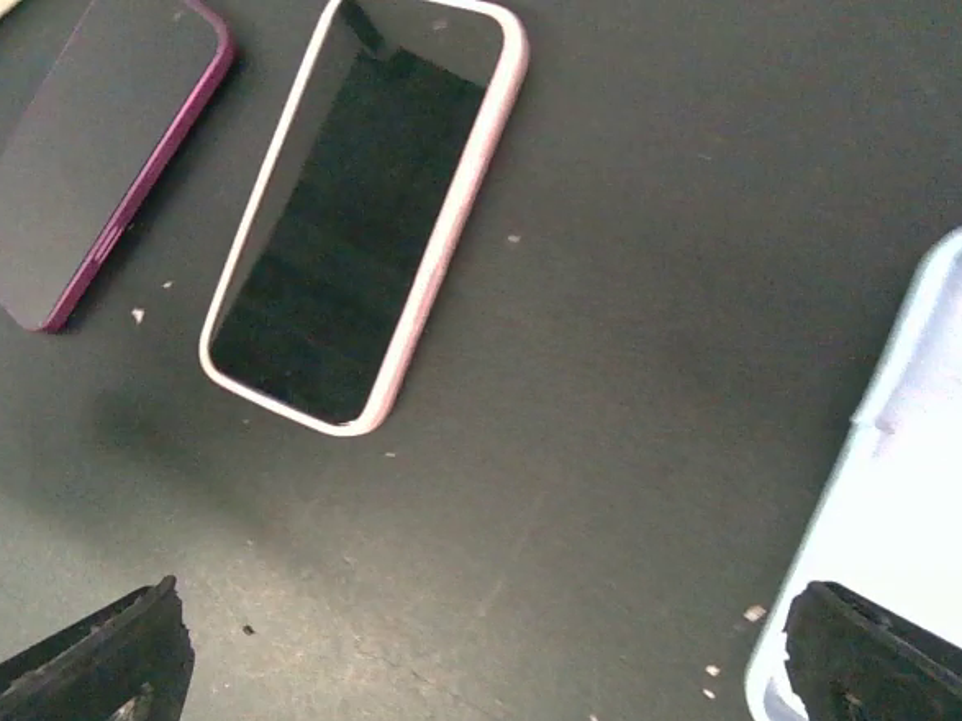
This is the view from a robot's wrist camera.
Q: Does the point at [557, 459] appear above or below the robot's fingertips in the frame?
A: Above.
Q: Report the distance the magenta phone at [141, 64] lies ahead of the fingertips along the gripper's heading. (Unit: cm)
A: 20.9 cm.
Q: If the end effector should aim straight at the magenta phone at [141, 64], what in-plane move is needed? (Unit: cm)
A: 13.6 cm left, then 8.0 cm up.
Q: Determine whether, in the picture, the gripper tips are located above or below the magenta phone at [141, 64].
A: Below.
